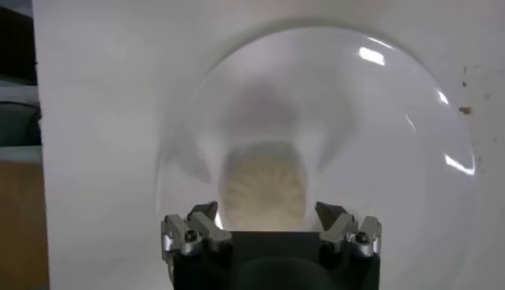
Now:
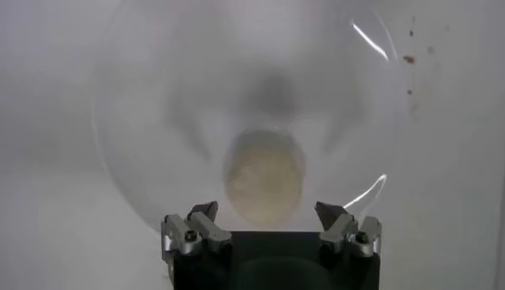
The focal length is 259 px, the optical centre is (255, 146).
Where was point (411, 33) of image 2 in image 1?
[464, 83]
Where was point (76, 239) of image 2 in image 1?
out of view
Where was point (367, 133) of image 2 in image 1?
[433, 194]
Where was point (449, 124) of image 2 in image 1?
out of view
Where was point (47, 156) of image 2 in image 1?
[118, 265]
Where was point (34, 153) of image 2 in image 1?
[105, 263]
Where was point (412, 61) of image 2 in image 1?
[468, 111]
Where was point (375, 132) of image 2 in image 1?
[442, 192]
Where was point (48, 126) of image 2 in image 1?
[116, 235]
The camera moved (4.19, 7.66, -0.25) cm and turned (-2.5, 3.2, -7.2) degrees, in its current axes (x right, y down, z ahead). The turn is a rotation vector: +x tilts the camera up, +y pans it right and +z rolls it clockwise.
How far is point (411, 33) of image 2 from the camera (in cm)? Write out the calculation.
Same point in image 1: (464, 83)
Lens distortion: small
Without the rotation = (464, 83) rotated by (2.5, -3.2, 7.2) degrees = (450, 99)
Parallax in y = 99 - 33 = 66 px
Pixels from centre = 99 - 146 = -47 px
Depth = (focal length · move down - pixels from centre · move ahead) / parallax = (259 · 7.66 - (-47) · (-0.25)) / 66 = (1983.94 - 11.75) / 66 = 1972.19 / 66 = 29.9 cm
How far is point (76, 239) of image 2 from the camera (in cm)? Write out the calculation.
Same point in image 1: out of view, so can't triangulate
Depth by eye ≈ 25.6 cm
